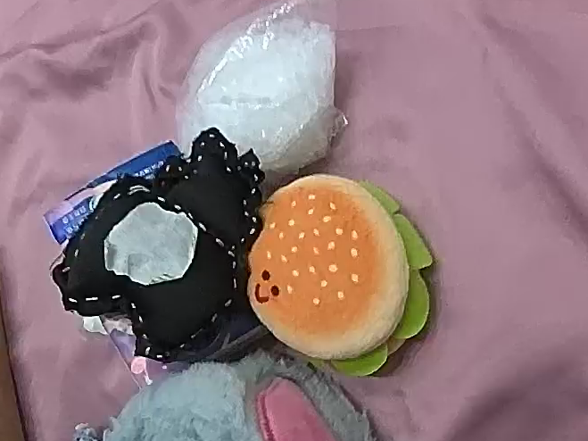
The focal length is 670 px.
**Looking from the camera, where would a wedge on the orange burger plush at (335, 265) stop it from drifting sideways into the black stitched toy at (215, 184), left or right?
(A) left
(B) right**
A

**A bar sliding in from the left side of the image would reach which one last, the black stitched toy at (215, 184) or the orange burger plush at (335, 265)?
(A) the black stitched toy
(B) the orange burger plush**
B

